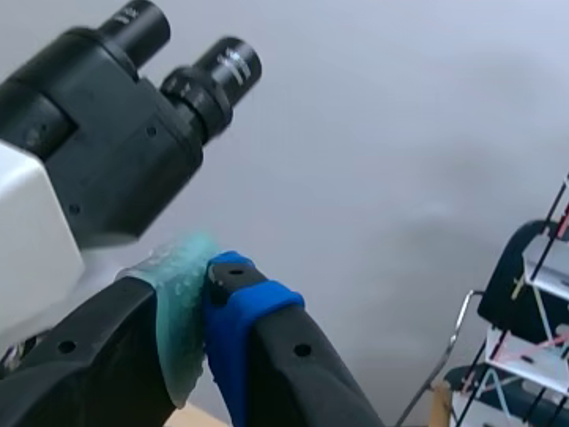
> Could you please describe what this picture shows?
A black gripper with teal and blue coverings on its fingertips is in front of a black and white microscope, with a plain pale wall behind and a dark chair and a white-shelved rack at the right.
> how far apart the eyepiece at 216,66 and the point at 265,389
22.7 centimeters.
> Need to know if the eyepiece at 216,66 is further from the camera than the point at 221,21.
No.
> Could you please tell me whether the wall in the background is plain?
Yes, it's plain.
